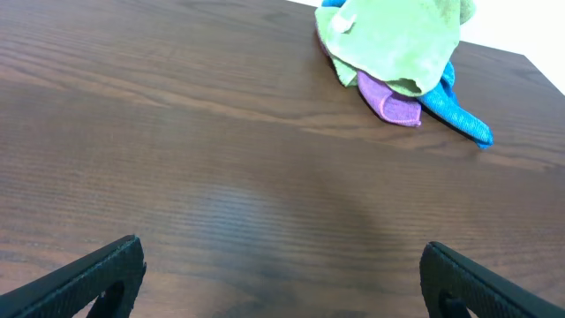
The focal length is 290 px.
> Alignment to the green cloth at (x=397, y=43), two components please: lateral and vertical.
14.6 cm right and 5.3 cm up, roughly.
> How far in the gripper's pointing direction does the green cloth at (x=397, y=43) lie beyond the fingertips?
31.4 cm from the fingertips.
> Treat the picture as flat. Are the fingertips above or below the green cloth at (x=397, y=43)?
In the picture, the fingertips are below the green cloth at (x=397, y=43).
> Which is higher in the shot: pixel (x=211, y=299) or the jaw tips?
The jaw tips are higher in the shot.
